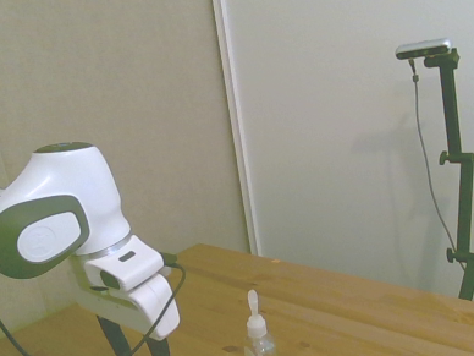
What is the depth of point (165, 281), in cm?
61.0
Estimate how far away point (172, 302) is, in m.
0.61
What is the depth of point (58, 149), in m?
0.56
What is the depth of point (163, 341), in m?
0.66
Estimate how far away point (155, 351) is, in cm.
64.9
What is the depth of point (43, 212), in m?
0.52
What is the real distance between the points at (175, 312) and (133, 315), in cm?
5.6
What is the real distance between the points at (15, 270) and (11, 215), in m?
0.06
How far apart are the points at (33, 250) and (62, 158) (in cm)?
11.0
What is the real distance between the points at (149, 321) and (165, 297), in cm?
3.3
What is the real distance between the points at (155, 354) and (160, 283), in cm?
11.4
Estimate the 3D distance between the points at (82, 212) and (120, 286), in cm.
10.1
